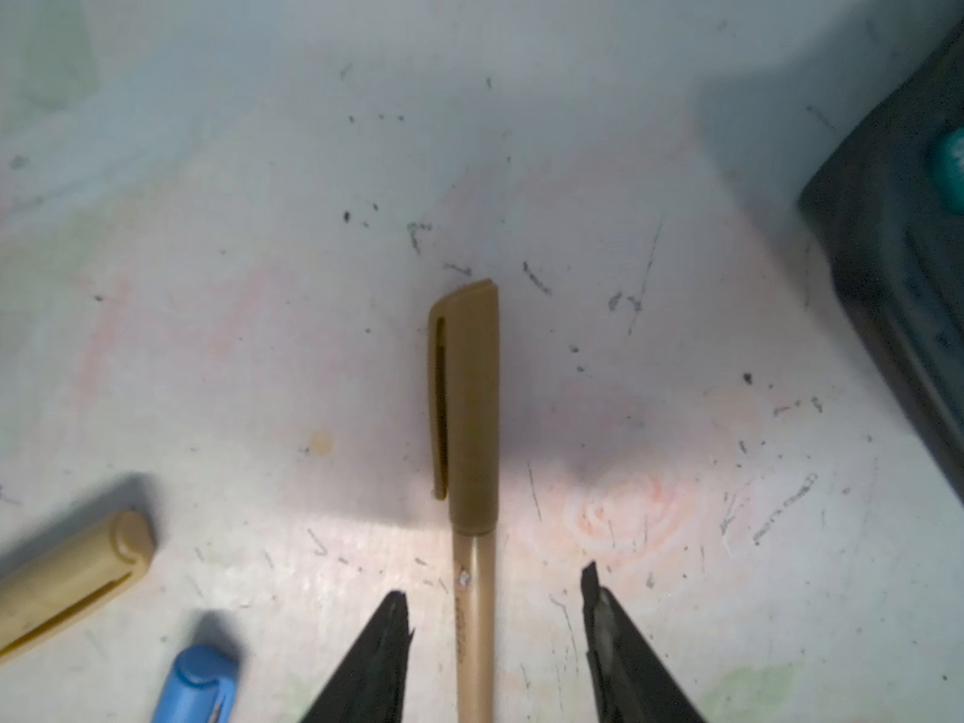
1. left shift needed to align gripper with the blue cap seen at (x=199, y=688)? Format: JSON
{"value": true}
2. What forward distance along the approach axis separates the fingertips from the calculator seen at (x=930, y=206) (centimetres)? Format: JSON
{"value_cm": 3.1}
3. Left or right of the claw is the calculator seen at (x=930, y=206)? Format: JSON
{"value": "right"}
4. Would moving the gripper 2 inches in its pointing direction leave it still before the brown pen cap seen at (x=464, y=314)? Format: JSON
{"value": false}
